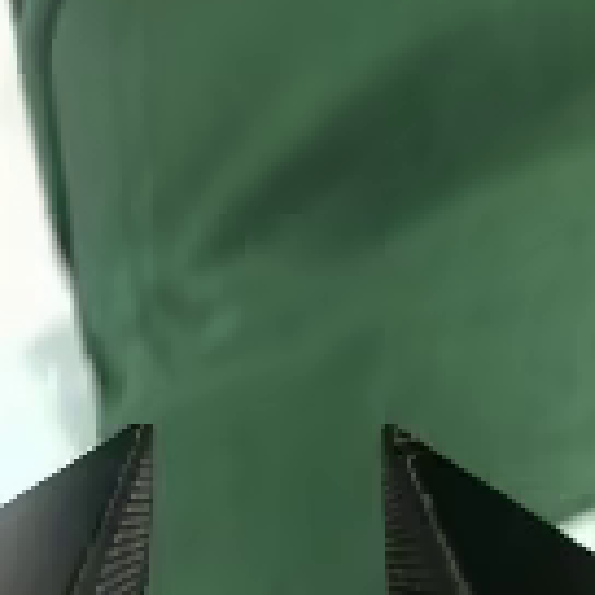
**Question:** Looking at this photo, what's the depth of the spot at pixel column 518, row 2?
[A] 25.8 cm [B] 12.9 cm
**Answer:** [A] 25.8 cm

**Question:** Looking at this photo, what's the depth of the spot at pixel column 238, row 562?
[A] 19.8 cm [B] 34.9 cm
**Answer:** [B] 34.9 cm

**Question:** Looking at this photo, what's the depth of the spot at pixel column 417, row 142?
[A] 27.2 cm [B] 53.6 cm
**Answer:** [A] 27.2 cm

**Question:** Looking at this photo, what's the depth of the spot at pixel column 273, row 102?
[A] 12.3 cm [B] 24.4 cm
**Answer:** [B] 24.4 cm

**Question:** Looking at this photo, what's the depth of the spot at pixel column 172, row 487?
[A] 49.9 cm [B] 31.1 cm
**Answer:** [B] 31.1 cm

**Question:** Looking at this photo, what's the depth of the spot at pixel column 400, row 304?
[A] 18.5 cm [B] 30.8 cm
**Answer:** [B] 30.8 cm

